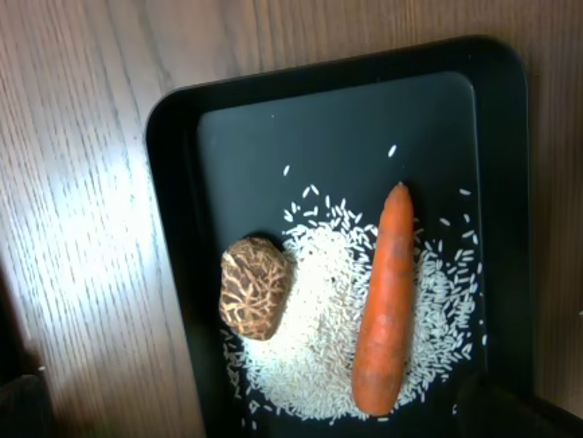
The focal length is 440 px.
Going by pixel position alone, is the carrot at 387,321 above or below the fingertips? above
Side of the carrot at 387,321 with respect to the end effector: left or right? right
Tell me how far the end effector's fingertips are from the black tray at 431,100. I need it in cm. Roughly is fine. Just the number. 21
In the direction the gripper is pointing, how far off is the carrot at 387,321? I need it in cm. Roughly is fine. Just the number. 13
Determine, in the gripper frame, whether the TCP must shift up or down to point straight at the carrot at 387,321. down
